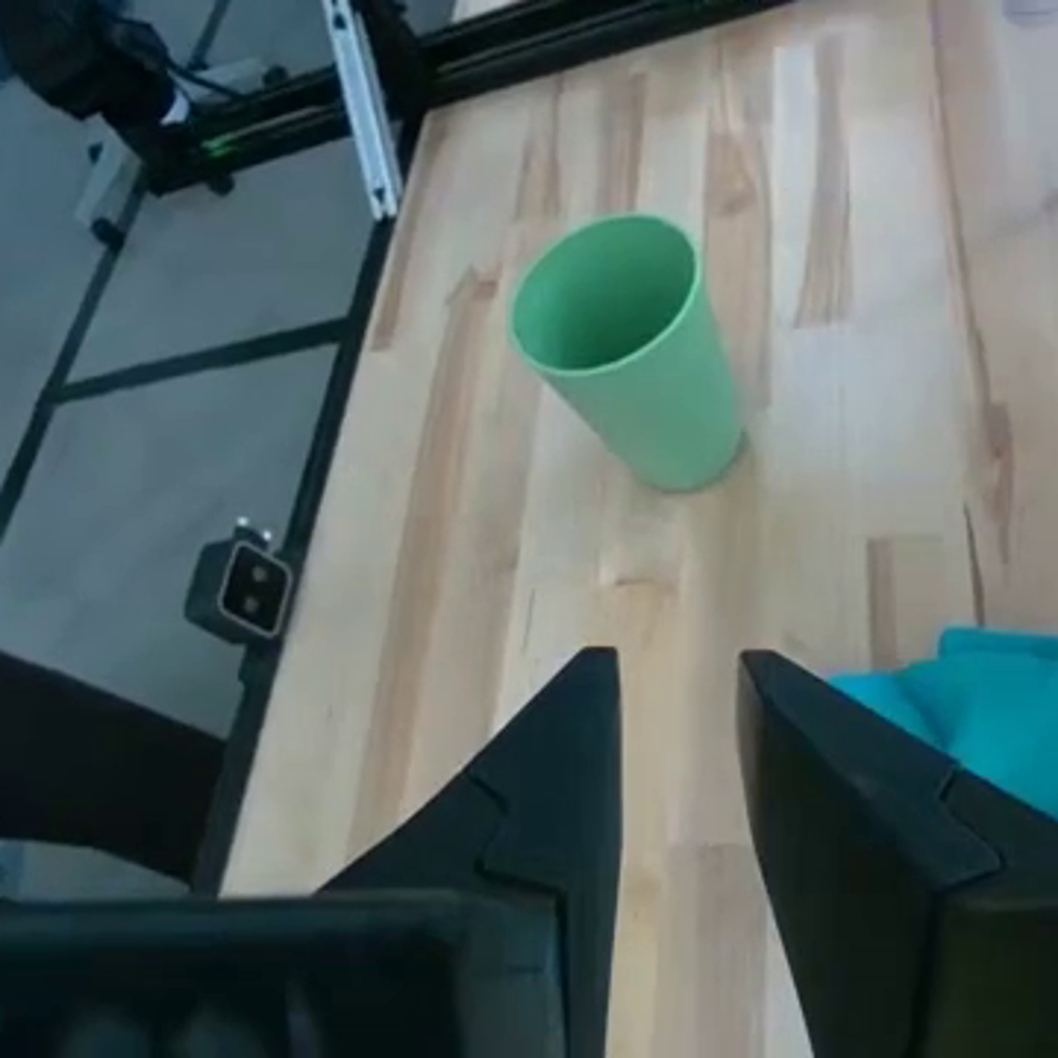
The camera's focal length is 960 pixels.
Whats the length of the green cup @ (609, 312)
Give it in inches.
about 5.1 in

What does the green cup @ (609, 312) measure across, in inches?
about 2.8 in

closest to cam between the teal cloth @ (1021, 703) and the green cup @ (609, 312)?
the teal cloth

